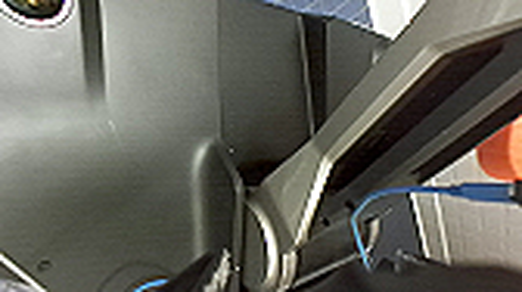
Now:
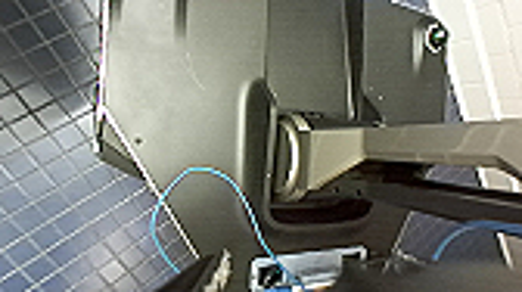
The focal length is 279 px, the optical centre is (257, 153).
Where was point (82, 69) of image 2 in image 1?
out of view
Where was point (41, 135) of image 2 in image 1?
out of view
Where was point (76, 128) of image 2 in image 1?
out of view
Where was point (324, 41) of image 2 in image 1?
[283, 74]
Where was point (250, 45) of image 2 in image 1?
[199, 97]
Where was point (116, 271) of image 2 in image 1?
out of view
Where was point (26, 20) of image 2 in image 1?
out of view
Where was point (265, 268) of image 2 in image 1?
out of view
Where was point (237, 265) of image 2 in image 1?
out of view
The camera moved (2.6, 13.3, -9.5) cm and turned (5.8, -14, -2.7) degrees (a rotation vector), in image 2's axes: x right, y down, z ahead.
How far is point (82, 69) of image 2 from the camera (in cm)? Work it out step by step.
In image 1: out of view, so can't triangulate
Estimated depth ≈ 58.5 cm
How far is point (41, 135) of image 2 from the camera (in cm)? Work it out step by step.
In image 1: out of view, so can't triangulate
Estimated depth ≈ 57.3 cm
